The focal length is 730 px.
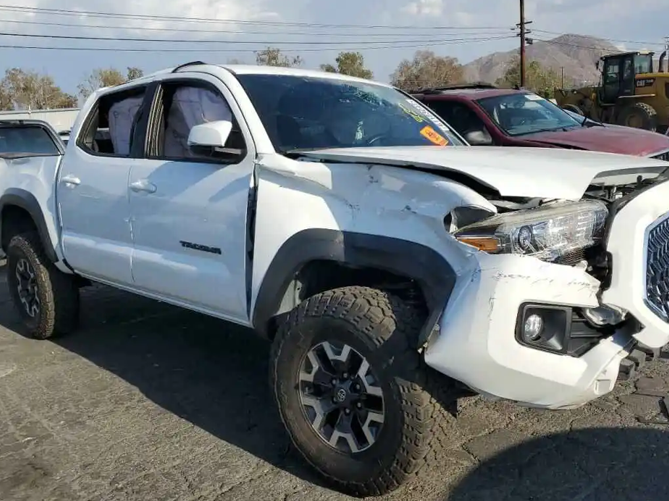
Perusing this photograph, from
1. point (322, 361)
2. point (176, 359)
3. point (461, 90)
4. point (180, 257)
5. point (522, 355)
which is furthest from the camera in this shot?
point (461, 90)

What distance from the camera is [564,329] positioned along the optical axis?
2756 millimetres

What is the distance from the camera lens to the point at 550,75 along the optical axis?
5845 centimetres

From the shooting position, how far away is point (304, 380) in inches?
128

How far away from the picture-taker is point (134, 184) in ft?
14.5

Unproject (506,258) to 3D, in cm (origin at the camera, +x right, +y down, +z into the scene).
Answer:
(64, 3, 268)

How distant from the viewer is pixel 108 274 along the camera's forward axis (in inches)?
189

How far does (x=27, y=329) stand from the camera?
5.82 metres

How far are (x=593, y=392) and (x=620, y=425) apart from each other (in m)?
1.02

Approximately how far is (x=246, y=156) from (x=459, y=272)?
4.73 feet

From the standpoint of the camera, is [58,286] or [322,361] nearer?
[322,361]

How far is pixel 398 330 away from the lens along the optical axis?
2898 mm

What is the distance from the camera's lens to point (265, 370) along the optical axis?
16.0 ft

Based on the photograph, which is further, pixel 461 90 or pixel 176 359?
pixel 461 90

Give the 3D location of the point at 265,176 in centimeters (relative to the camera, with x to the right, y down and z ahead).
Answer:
(-33, -36, 358)

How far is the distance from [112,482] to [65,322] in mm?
2474

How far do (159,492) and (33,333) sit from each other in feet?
9.56

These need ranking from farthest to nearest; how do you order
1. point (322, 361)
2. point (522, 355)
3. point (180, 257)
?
point (180, 257)
point (322, 361)
point (522, 355)

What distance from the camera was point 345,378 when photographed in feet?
10.3

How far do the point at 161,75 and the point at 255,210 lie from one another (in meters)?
1.50

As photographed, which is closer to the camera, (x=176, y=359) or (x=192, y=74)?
(x=192, y=74)

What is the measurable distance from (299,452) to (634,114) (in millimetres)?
22540

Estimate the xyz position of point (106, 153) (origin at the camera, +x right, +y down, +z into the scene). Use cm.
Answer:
(-153, -65, 495)
